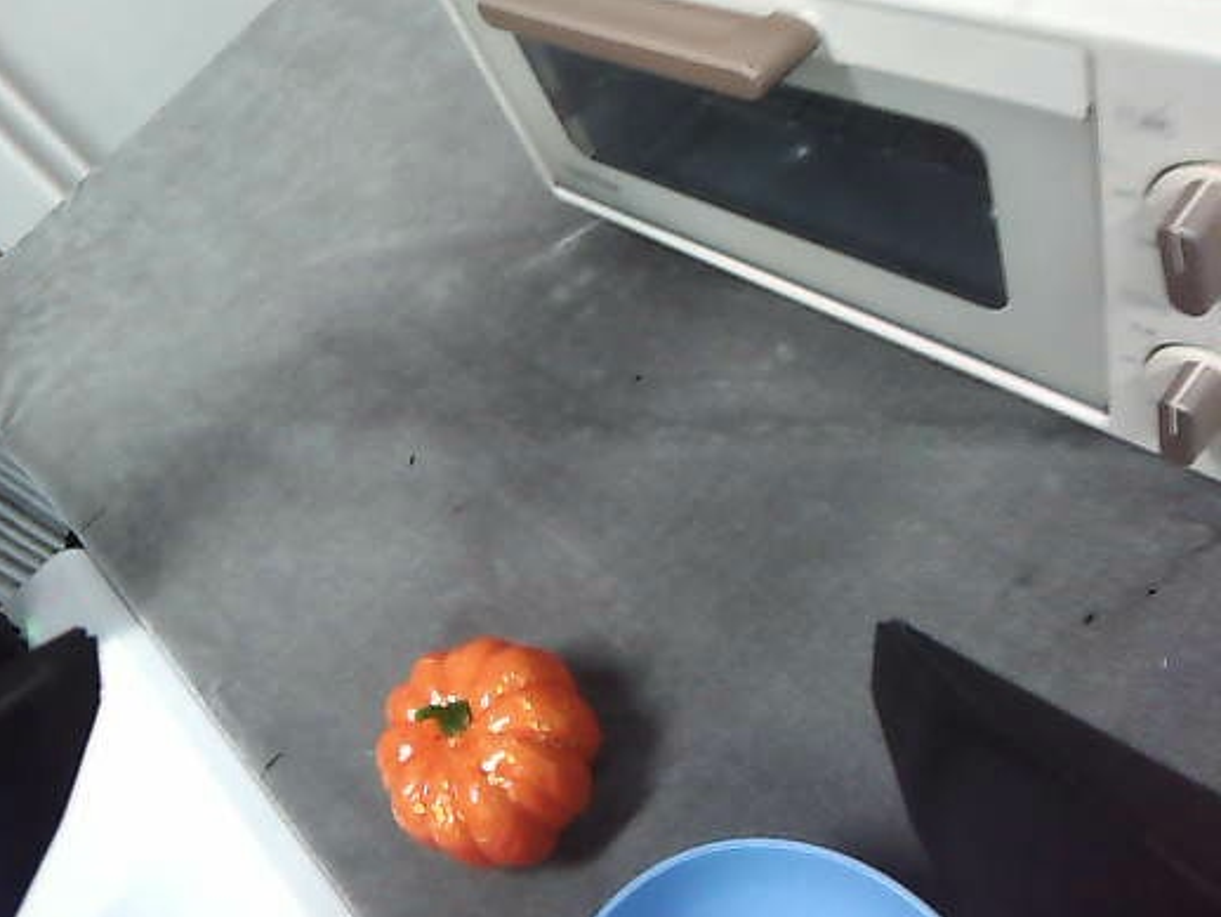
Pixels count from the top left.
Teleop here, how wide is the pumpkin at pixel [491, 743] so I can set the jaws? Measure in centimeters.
7.9cm.

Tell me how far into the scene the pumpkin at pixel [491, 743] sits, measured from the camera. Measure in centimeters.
37.7cm.

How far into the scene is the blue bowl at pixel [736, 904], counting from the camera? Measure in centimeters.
34.1cm.

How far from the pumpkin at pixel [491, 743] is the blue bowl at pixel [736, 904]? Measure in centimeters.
9.5cm.

